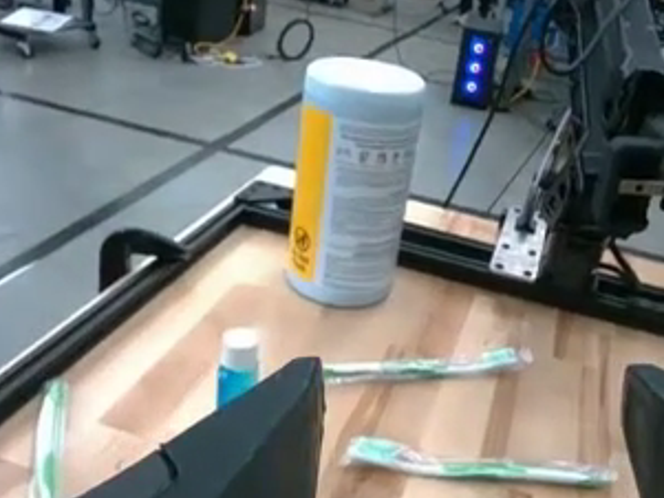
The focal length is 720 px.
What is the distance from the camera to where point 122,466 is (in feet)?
1.589

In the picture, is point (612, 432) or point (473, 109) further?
point (473, 109)

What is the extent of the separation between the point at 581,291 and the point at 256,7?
15.342 feet

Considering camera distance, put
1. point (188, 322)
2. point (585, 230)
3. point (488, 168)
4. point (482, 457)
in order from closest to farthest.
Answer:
point (482, 457), point (188, 322), point (585, 230), point (488, 168)

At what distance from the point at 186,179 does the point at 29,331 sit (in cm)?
112.7

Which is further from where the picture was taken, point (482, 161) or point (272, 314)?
point (482, 161)

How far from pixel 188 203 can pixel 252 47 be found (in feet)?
8.007

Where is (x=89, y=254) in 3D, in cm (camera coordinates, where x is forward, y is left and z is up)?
(240.9, 77.6, -2.0)

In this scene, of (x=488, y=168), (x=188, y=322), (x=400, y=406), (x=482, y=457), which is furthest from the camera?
(x=488, y=168)

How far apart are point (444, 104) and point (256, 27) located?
5.309ft

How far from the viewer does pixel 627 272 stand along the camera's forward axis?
740mm

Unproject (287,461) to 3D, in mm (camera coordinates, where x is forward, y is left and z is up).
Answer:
(86, 5, -26)

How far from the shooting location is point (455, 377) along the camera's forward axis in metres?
0.603

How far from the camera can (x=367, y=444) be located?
1.673ft

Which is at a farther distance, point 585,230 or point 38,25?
point 38,25

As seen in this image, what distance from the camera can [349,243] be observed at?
656mm

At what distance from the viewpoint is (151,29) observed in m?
4.666

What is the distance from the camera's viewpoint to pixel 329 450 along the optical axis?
0.514 m

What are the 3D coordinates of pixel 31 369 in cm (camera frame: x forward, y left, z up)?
(54.0, 21.5, -8.8)

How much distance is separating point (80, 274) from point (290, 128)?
1.646 m

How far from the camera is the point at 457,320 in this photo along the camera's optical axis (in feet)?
2.251

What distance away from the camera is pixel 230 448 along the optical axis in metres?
0.077

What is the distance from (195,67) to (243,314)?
3.987 m
